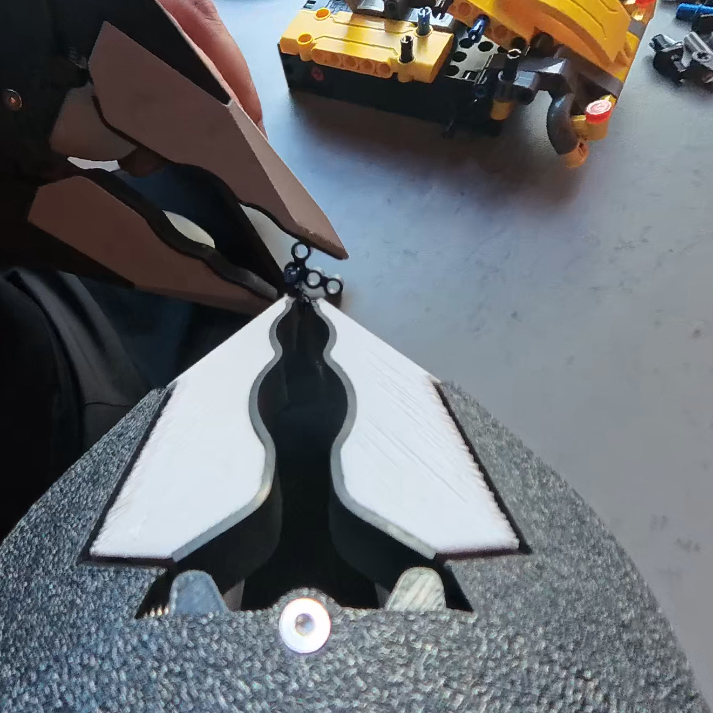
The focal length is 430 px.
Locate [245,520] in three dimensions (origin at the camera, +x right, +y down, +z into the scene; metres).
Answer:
(-0.018, 0.026, 0.067)

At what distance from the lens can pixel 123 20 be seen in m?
0.12

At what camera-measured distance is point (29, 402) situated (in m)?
0.21

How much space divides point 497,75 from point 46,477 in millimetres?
274

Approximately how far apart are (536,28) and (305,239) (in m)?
0.12

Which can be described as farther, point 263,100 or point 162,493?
point 263,100

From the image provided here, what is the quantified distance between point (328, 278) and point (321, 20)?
122 millimetres

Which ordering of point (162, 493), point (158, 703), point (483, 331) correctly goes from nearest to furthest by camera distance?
point (158, 703), point (162, 493), point (483, 331)

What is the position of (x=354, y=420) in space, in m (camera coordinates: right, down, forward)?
(-0.001, 0.013, 0.089)

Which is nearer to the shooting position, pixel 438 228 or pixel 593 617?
pixel 593 617

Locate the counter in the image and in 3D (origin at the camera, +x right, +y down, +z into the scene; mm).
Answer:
[520,334], at (57, -8, 162)

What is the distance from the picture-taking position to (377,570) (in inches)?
2.90

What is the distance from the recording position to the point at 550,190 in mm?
187

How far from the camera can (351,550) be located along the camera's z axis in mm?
76

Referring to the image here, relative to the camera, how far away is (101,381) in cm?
25.1

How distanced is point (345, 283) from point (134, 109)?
93mm

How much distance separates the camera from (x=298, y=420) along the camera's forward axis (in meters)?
0.15

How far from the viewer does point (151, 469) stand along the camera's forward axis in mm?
73
